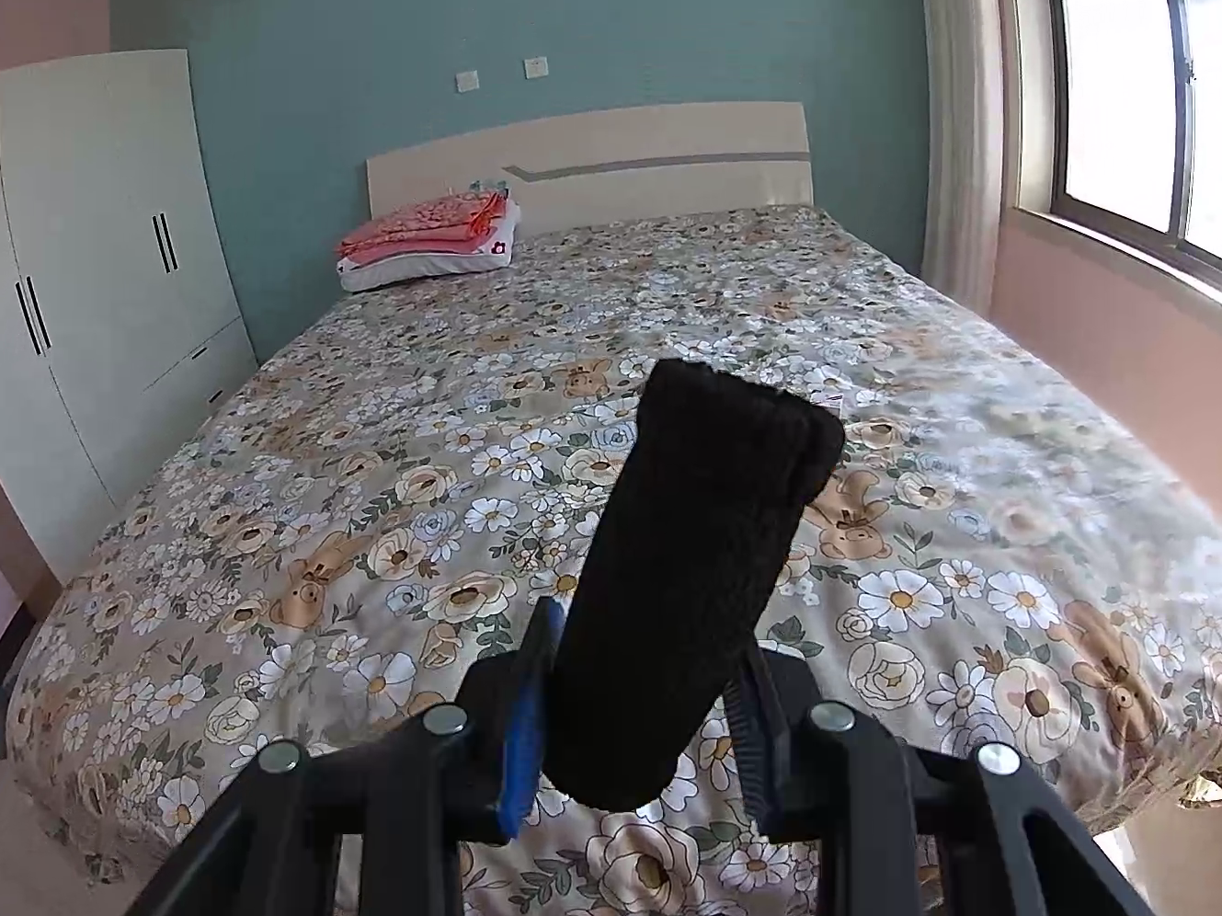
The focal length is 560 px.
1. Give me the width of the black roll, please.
The breadth of the black roll is about 1.1 in.
